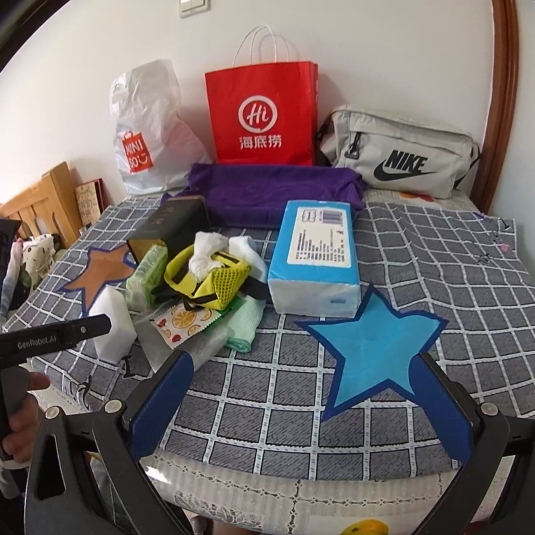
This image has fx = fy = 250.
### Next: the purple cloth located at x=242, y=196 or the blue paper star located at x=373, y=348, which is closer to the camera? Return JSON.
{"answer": "blue paper star"}

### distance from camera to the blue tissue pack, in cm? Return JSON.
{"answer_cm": 24.5}

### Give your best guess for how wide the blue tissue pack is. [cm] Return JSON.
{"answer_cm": 8.6}

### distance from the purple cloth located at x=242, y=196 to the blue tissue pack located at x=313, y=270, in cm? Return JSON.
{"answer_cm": 31.0}

